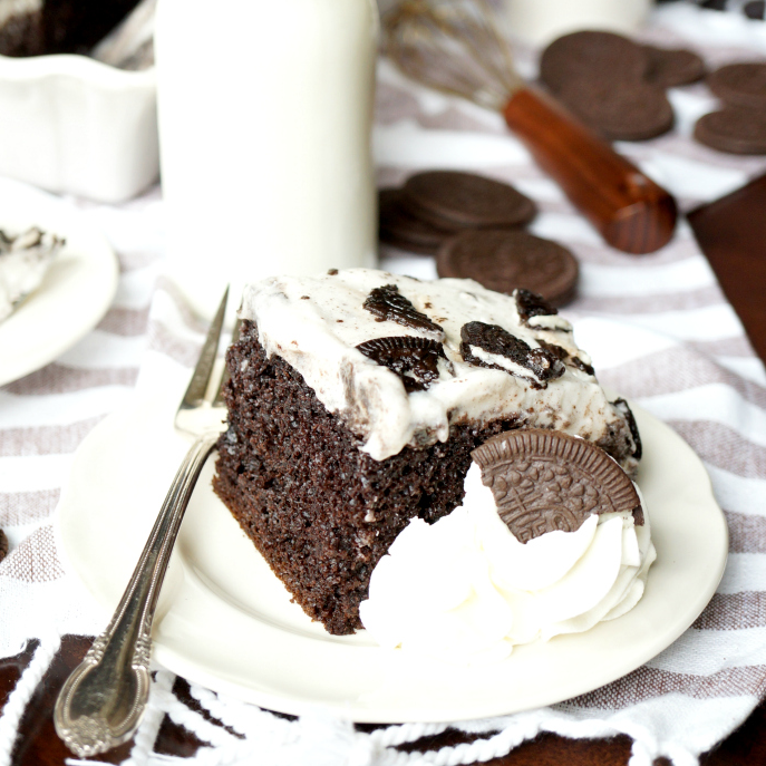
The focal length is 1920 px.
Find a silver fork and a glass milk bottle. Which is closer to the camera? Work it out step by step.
Silver fork: at (127, 634), depth ≈ 45.1 cm
Glass milk bottle: at (263, 62), depth ≈ 58.2 cm
Depths: 45.1 < 58.2
Answer: silver fork
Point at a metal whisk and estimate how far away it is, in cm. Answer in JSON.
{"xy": [548, 132], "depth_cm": 72.0}
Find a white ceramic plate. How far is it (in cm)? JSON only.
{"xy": [355, 672], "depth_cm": 45.6}
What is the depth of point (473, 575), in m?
0.46
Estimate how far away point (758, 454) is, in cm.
56.1
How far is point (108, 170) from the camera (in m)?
0.68
